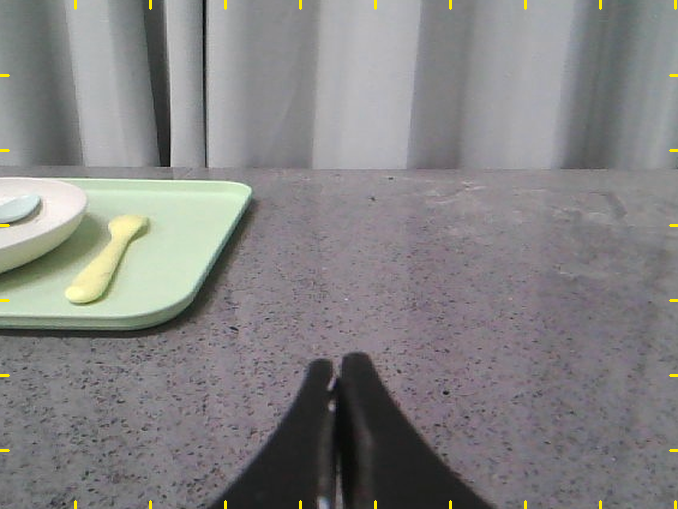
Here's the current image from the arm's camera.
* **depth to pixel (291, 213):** 20.8 inches.
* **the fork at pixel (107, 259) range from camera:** 16.2 inches.
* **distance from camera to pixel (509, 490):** 9.0 inches.
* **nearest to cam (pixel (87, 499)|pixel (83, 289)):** Pixel (87, 499).
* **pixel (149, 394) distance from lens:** 11.2 inches.
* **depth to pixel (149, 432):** 10.2 inches.
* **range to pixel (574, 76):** 25.0 inches.
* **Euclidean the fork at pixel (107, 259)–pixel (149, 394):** 6.2 inches.
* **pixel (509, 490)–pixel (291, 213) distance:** 13.5 inches.
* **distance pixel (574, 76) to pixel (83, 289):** 21.1 inches.
